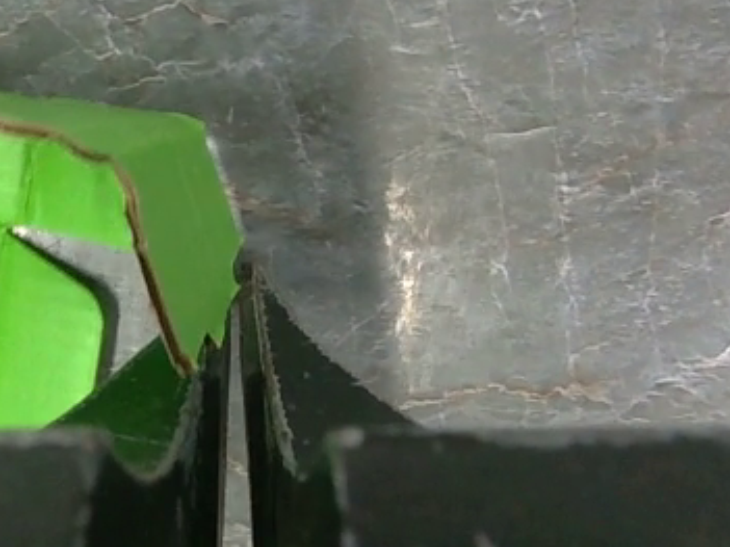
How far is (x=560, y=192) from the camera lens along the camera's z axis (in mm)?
155

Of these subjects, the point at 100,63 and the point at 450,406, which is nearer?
the point at 100,63

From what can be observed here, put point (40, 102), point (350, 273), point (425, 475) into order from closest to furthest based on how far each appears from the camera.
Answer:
point (425, 475) → point (40, 102) → point (350, 273)

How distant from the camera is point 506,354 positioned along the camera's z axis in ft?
0.525

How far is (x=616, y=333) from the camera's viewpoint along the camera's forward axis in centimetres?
16.1

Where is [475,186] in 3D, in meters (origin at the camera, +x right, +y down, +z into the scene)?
(0.020, -0.016, 0.153)

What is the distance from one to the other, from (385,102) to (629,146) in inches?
1.76

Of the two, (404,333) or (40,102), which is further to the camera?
(404,333)

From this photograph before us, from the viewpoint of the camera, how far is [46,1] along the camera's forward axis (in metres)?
0.138

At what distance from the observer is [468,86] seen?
0.149 meters

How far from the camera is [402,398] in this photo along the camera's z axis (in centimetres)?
16.0

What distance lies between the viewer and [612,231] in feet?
0.515

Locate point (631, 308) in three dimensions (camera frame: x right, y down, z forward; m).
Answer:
(0.049, 0.006, 0.160)

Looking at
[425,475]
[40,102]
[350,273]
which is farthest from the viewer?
[350,273]

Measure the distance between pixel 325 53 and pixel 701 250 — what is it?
7.8cm

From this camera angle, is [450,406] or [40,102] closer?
[40,102]

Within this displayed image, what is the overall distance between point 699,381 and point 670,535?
0.139m

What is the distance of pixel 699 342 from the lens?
0.163 meters

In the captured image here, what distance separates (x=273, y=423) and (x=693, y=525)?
57 mm

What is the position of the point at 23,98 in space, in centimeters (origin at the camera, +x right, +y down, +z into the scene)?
(-6.1, -3.1, 13.7)

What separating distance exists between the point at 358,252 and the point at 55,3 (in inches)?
2.85

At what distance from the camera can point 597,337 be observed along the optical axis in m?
0.161

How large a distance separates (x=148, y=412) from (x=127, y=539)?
3.7cm
